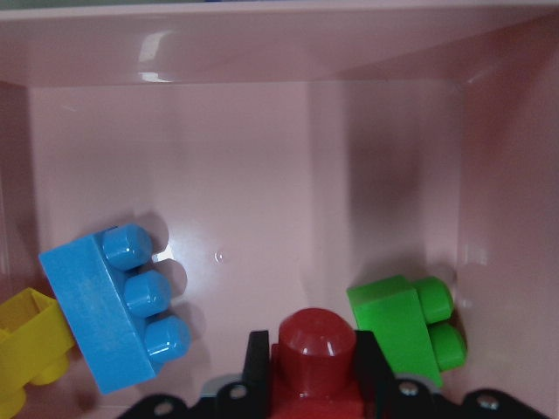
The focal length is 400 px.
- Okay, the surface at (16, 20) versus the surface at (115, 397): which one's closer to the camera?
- The surface at (16, 20)
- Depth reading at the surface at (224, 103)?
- Roughly 258 millimeters
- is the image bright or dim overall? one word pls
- Dim
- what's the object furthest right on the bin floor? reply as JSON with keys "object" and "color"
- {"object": "toy brick", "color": "green"}
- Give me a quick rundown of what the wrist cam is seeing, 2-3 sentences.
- The camera is looking down into a pink, smooth-walled bin holding a few studded plastic toy bricks. Blue and yellow bricks are on the left and a green one is on the right. A red brick is at the bottom centre, between the black gripper fingers.
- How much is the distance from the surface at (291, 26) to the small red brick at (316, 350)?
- Roughly 133 millimeters
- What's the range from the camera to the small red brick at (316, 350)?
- Roughly 126 millimeters
